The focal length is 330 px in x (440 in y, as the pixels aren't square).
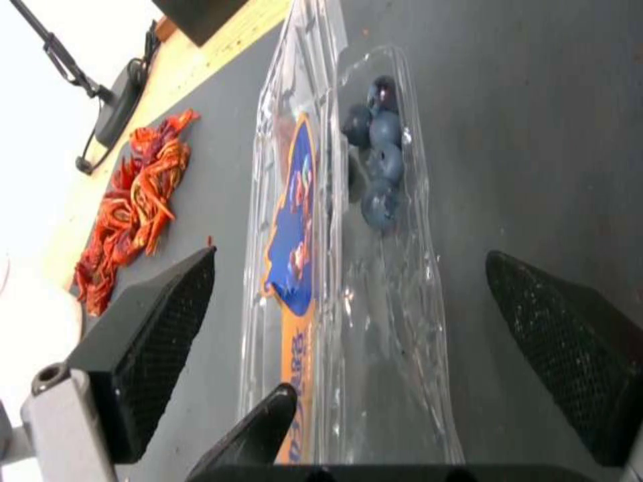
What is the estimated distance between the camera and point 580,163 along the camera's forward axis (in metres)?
0.128

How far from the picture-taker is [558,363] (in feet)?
0.281

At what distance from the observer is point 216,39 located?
453mm

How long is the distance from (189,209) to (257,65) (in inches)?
5.20

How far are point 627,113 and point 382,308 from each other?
11.4 cm

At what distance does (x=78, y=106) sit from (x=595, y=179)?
1203 millimetres

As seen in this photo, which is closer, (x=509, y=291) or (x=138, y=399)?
(x=138, y=399)

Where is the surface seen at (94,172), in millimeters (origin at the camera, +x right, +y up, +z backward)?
(-467, 110, -661)

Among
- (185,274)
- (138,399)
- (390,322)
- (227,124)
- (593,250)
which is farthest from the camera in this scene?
(227,124)

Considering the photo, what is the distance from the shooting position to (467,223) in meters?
0.149

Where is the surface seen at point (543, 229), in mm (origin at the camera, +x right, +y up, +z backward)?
(89, 4, -129)

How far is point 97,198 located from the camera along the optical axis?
0.587m

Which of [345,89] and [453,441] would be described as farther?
[345,89]

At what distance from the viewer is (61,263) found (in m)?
0.601

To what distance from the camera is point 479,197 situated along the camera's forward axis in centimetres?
14.9

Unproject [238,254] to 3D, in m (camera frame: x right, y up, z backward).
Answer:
(-0.066, -0.006, -0.254)

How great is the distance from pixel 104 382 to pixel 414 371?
11.7 cm

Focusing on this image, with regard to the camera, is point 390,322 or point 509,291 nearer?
point 509,291

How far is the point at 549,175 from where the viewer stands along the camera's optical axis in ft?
0.439

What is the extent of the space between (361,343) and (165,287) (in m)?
0.102

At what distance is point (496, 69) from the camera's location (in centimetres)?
16.4

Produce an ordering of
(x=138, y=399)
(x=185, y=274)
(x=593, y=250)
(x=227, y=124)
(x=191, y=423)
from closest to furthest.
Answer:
(x=138, y=399), (x=185, y=274), (x=593, y=250), (x=191, y=423), (x=227, y=124)

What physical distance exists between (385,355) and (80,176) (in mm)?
837
